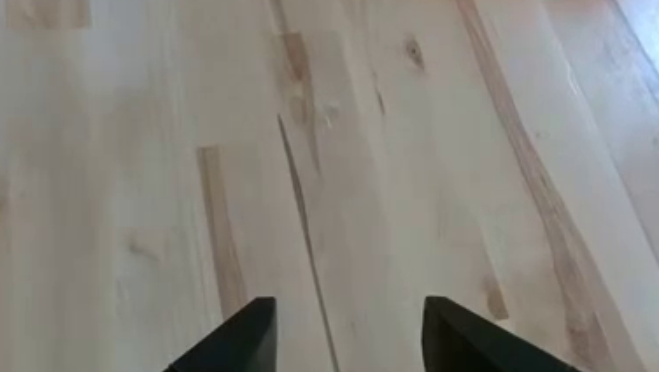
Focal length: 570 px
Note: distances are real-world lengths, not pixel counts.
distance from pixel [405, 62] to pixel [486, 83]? 4.7 centimetres
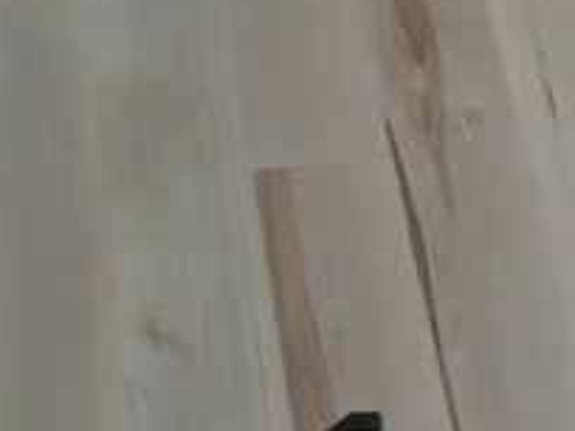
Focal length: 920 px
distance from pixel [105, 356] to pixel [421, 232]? 9.8 centimetres
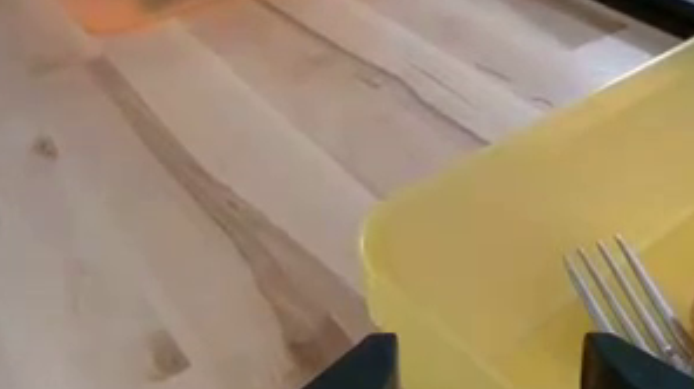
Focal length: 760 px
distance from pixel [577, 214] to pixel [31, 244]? 19.6 centimetres
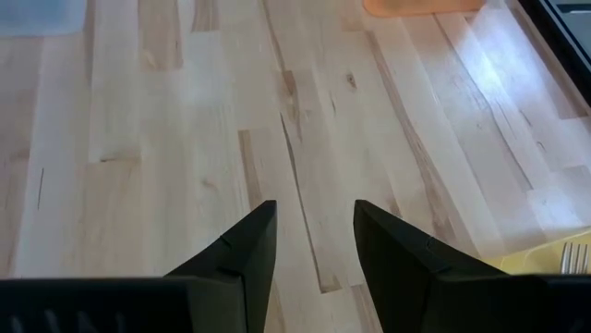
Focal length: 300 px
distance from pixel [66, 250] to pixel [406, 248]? 26.2 centimetres
